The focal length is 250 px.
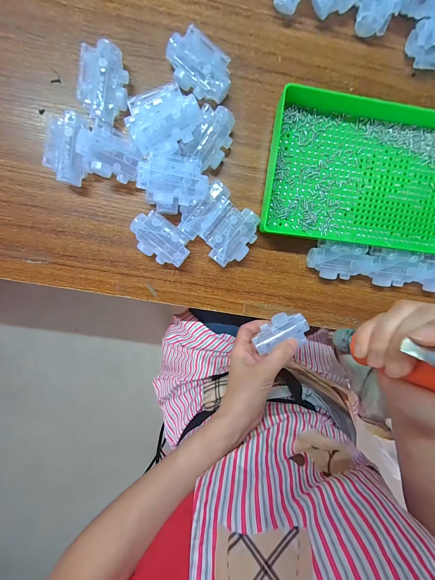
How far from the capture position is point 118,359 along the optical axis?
1.52 m

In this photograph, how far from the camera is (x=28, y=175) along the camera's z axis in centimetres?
28.0

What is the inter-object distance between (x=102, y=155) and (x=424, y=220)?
1.248ft

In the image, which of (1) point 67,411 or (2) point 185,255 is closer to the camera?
(2) point 185,255

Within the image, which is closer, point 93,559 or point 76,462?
point 93,559

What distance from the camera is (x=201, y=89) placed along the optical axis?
26.3 centimetres

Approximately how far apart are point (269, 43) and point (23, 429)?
5.657 ft

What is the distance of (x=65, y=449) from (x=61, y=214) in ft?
5.13

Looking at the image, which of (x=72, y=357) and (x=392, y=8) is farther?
(x=72, y=357)

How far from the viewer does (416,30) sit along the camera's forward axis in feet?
0.88

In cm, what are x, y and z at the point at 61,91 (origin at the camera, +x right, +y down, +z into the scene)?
(-17.1, -21.7, 27.0)

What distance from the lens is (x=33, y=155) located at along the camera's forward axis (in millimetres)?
276

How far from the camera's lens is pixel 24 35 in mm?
261

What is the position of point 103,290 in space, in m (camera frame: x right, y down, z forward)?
(-0.142, 0.000, 0.306)

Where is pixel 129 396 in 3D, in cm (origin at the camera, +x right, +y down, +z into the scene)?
(-55.8, 67.3, 155.7)

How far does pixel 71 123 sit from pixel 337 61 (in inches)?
11.93

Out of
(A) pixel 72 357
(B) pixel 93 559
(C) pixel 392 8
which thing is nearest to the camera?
(B) pixel 93 559

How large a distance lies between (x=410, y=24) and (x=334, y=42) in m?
0.08

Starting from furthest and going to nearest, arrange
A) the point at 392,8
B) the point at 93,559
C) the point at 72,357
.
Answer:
the point at 72,357 > the point at 392,8 > the point at 93,559

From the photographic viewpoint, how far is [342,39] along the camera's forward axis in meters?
0.28

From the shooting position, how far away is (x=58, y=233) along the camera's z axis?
29.3 centimetres

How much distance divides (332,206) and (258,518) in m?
0.31

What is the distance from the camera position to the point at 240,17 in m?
0.27
